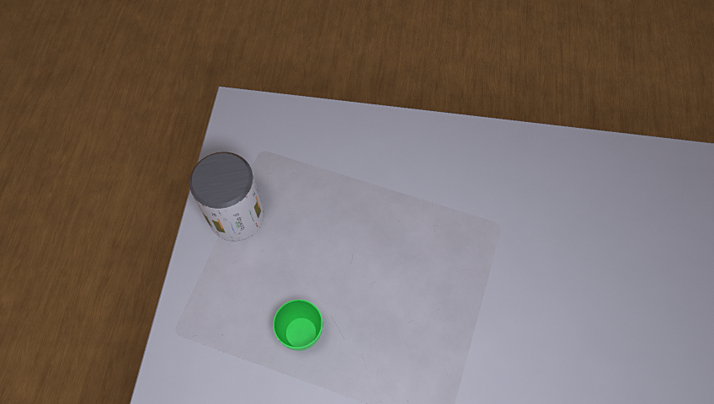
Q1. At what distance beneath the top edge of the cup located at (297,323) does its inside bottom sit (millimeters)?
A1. 46 mm

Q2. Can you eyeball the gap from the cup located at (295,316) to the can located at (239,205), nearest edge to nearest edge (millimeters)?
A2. 115 mm

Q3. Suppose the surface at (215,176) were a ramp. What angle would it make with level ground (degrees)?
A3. 0°

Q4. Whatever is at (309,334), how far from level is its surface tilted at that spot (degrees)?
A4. 0°

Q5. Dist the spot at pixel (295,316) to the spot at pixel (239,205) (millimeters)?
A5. 154 mm

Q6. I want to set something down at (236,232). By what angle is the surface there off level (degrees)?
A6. 90°

